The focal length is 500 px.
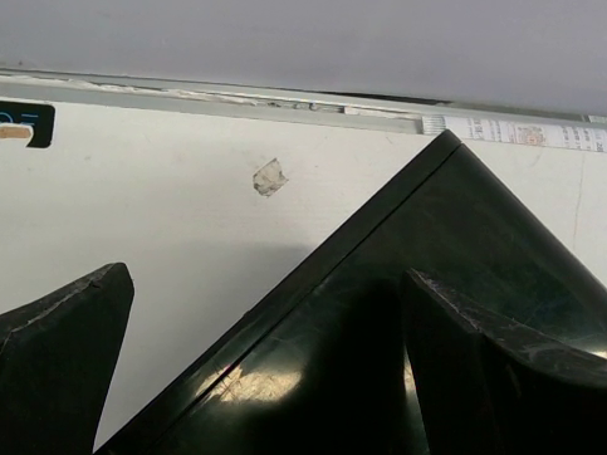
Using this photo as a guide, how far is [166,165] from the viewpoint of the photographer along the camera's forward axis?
0.347 m

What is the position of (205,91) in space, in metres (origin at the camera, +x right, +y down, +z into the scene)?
(-0.080, -0.111, 0.398)

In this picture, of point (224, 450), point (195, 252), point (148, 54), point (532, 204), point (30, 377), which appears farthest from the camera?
point (532, 204)

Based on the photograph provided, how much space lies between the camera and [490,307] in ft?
0.537

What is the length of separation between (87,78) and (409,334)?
33.7 cm

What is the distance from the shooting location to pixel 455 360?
0.104 metres

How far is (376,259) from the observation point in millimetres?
156

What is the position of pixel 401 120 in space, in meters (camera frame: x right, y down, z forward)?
(0.086, -0.095, 0.438)

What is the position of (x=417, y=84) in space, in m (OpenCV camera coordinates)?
(0.101, -0.126, 0.440)

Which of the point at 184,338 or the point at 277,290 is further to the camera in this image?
the point at 184,338

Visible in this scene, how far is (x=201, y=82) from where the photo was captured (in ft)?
1.318

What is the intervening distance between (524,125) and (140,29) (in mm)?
359

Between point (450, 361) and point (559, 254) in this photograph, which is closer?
point (450, 361)

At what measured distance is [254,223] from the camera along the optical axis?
35.1 centimetres

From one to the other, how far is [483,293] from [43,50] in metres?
0.344

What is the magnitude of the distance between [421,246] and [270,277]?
0.621 feet

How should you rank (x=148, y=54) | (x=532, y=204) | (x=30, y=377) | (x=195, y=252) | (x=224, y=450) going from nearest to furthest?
(x=30, y=377)
(x=224, y=450)
(x=195, y=252)
(x=148, y=54)
(x=532, y=204)

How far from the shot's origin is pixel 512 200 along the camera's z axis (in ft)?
0.610

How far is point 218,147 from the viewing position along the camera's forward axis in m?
0.363

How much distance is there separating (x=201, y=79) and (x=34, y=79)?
0.411ft

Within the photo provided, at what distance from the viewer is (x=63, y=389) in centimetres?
10.5

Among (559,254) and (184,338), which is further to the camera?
(184,338)

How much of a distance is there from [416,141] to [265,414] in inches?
13.03
